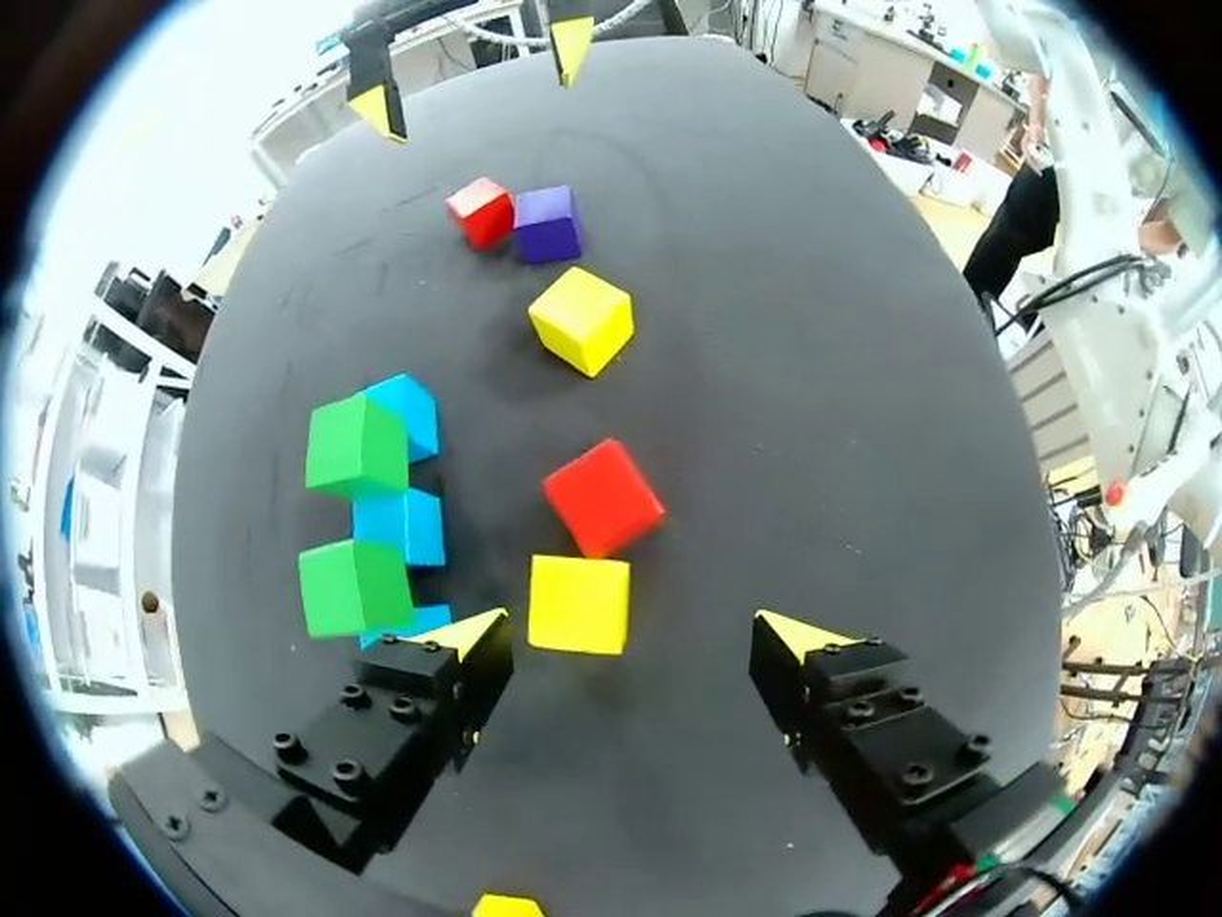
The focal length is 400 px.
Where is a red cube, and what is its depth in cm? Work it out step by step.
Location: (606, 497)
Edge pixels: (577, 458), (631, 542)
Size in the image = sqrt((631 - 577)**2 + (542 - 458)**2) = 100 px
True size ~ 3.3 cm
Depth = focal length * true size / size in the image = 400 * 3.3 / 100 = 13.2 cm
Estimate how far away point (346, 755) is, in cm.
3.9
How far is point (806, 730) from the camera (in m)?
0.064
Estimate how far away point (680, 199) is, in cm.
20.5
